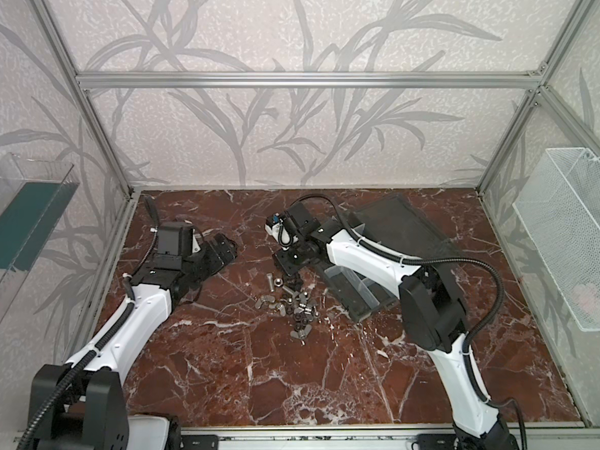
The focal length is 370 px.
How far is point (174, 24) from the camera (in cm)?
88.4
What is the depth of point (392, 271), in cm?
60.0
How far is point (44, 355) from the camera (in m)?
0.873
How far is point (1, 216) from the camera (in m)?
0.733
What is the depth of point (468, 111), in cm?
107.7
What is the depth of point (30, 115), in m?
0.833
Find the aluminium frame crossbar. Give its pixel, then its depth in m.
(105, 78), 0.962 m
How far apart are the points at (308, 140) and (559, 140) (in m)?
0.657
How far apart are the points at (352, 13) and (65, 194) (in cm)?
74.4
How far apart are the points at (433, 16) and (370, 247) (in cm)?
59.6
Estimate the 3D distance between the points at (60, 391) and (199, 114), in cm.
83.0
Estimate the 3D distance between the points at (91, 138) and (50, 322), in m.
0.513
